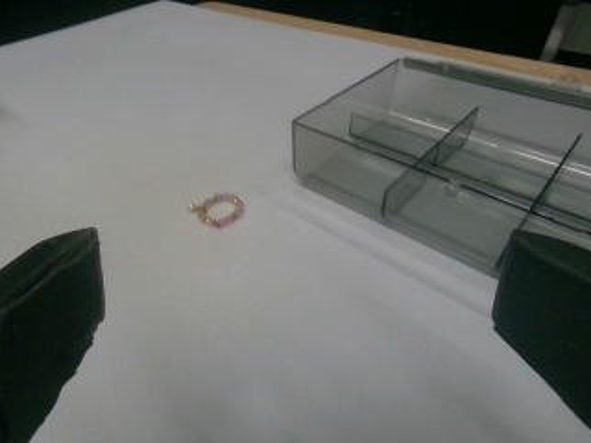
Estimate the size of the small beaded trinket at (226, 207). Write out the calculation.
Physical size ≈ 2.8 cm
Edges: (200, 218), (243, 201)
Apparent size = √((243 - 200)² + (218 - 201)²) = 46 px
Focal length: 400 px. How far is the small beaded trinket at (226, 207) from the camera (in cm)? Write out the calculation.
Depth = focal length × physical size / apparent size = 400 × 2.8 / 46 = 24.3 cm
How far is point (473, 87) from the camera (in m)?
0.26
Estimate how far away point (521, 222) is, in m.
0.16
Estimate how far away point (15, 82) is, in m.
0.41
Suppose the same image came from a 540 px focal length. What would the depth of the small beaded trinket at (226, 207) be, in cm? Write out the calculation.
Depth = focal length × physical size / apparent size = 540 × 2.8 / 46 = 32.9 cm
